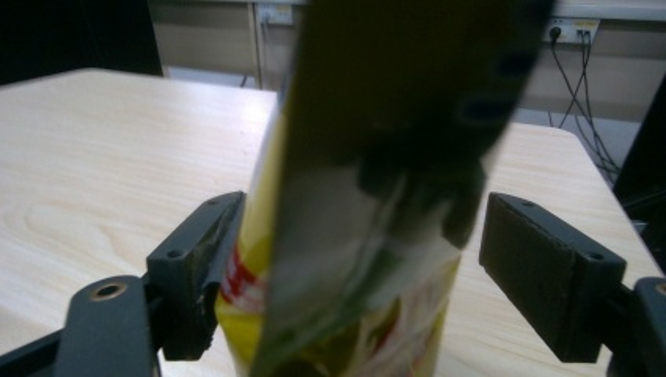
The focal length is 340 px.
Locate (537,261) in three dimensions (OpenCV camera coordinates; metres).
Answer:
(0.047, 0.017, 0.078)

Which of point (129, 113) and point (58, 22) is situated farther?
point (58, 22)

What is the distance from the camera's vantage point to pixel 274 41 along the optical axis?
1.499 meters

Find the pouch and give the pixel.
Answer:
(362, 197)

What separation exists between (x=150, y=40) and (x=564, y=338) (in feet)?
4.281

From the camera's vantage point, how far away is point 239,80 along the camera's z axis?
1.660 meters

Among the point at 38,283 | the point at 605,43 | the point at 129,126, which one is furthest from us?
the point at 605,43

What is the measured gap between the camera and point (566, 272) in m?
0.070

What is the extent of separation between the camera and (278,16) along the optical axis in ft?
4.759

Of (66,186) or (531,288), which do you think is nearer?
(531,288)

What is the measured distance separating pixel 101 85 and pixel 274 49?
3.578 feet

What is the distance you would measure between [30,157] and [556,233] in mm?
432

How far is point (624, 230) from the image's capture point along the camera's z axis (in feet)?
0.783

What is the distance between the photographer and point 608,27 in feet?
3.824

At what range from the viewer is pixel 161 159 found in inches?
12.93

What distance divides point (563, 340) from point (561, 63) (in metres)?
1.513

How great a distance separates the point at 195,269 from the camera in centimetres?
6.7

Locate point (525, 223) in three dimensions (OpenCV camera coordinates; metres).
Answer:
(0.046, 0.009, 0.081)
